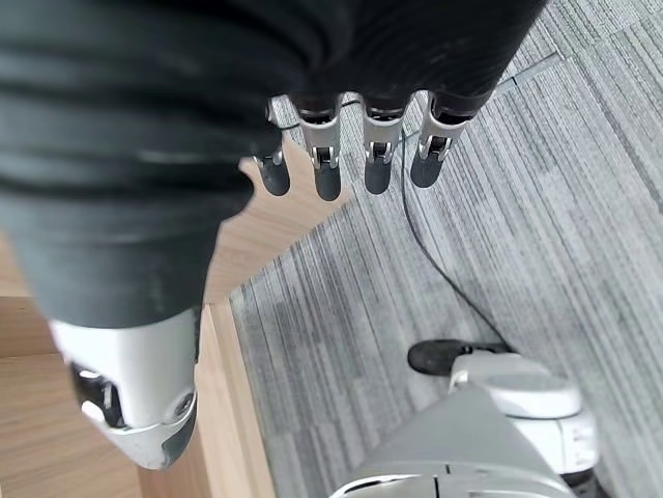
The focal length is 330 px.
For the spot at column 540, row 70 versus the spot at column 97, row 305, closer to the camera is the spot at column 97, row 305.
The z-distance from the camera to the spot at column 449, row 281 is 622 millimeters.
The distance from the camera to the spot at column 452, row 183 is 646 millimeters.
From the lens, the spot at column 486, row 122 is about 637 millimeters away.
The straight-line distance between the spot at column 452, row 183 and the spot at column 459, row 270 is 174 millimeters.
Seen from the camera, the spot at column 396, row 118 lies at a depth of 133 millimeters.
